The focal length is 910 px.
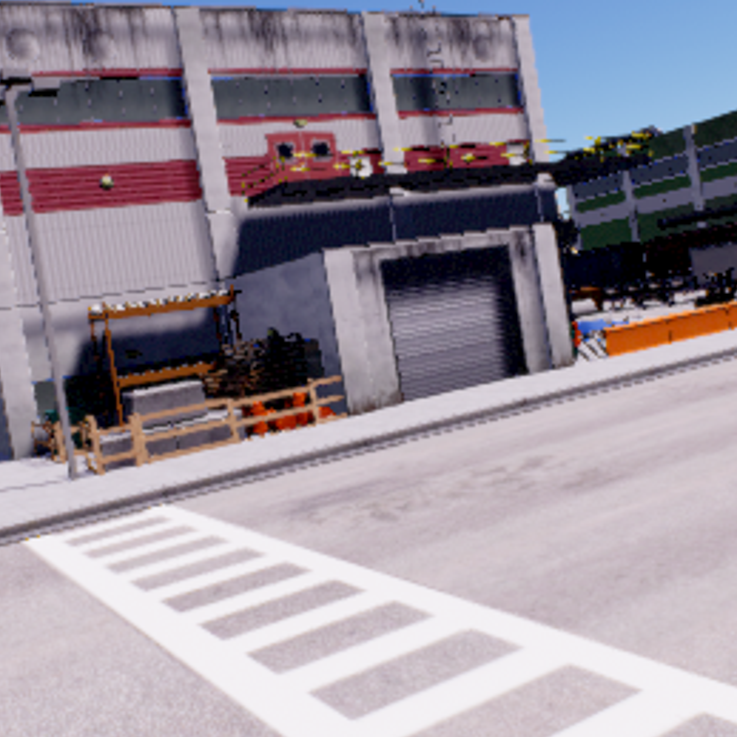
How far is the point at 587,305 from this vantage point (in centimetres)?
4788

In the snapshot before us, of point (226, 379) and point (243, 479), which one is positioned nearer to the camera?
point (243, 479)

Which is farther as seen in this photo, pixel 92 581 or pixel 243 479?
pixel 243 479

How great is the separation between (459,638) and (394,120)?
3092 centimetres

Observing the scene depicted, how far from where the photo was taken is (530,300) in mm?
30430

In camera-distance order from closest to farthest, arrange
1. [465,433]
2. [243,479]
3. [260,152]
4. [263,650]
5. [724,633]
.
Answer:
[724,633] → [263,650] → [243,479] → [465,433] → [260,152]

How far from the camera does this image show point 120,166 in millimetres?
31430

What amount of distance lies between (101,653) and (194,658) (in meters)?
1.34

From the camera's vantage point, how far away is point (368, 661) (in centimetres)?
876

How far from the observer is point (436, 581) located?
10.9 meters

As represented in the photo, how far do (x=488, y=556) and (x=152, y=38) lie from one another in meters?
26.6

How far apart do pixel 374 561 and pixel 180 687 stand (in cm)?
380

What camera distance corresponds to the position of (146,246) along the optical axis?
1253 inches

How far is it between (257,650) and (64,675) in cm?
209

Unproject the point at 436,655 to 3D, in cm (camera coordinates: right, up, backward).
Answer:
(62, -268, -864)

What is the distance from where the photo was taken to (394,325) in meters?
28.0

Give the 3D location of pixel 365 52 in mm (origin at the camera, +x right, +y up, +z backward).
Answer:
(-199, 12896, -36617)

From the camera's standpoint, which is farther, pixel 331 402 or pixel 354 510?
pixel 331 402

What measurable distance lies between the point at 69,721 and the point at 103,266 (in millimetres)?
24477

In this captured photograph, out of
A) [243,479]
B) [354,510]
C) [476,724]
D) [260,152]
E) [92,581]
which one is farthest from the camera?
[260,152]

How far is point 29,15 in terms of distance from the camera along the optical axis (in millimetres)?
29936

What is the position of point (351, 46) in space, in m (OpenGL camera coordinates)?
(-0.77, 13.05, -36.38)

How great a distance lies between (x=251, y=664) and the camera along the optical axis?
360 inches
